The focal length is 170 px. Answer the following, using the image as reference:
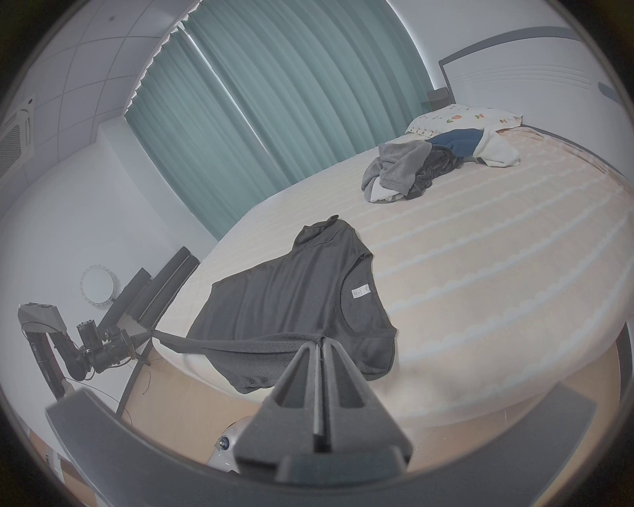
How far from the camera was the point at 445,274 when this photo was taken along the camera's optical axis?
228 millimetres

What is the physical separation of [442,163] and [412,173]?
12.7 cm

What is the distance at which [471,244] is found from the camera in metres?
0.232

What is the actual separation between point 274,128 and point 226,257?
1.381m

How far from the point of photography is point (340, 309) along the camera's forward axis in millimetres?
283

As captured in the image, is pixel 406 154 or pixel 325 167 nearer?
pixel 406 154

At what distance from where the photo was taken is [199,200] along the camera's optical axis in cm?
209.2

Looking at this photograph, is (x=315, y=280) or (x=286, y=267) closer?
(x=315, y=280)

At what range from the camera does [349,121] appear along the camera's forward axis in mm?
1303

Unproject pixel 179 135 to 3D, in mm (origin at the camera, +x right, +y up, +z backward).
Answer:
(-1690, 1456, -1474)

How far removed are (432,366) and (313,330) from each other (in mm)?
184

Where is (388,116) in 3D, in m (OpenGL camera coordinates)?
(0.650, 1.242, -1.211)

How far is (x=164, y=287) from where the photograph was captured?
1.694m

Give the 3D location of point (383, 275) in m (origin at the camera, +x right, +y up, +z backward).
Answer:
(0.121, -0.040, -0.296)

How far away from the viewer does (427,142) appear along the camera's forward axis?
0.396m

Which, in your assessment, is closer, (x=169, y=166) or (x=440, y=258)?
(x=440, y=258)

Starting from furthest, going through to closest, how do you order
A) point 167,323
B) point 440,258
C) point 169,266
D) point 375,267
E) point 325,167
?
1. point 169,266
2. point 325,167
3. point 167,323
4. point 375,267
5. point 440,258

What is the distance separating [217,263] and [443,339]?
98.2 cm

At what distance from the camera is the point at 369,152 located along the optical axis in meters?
1.152

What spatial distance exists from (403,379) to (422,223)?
30.4cm

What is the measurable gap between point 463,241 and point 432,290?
119 mm

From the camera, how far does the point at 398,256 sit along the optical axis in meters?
0.308

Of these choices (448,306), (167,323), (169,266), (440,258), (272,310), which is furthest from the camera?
(169,266)
